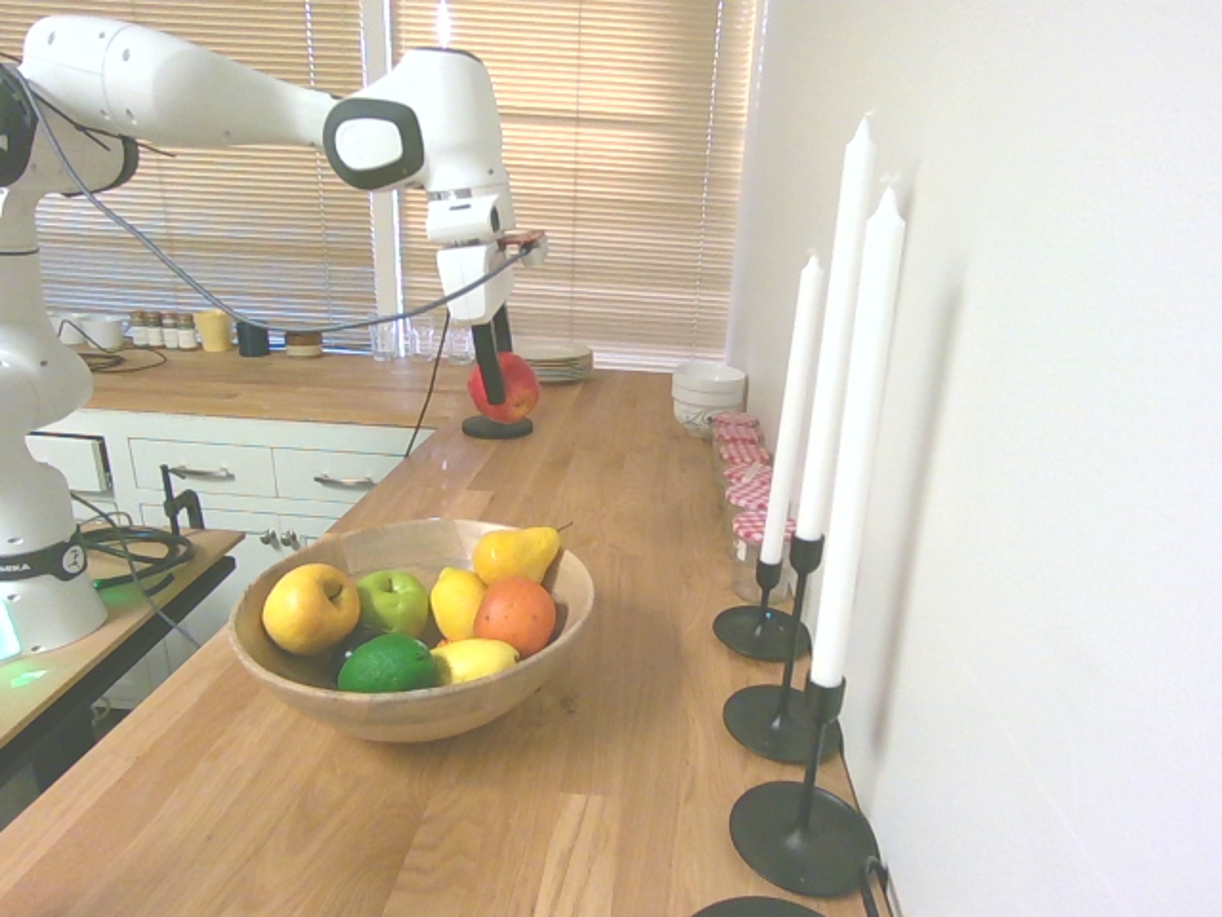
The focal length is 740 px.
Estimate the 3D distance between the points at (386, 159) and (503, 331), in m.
0.222
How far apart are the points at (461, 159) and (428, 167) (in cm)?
3.5
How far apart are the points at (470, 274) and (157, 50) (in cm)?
38.3
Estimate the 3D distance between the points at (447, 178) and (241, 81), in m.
0.266
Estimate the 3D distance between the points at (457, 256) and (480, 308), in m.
0.052
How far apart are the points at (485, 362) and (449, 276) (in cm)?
11.2
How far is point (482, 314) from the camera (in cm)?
72.8
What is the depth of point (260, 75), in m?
0.807
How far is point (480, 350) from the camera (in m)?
0.791
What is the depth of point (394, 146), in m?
0.718
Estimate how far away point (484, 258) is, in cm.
71.4
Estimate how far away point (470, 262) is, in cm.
71.2
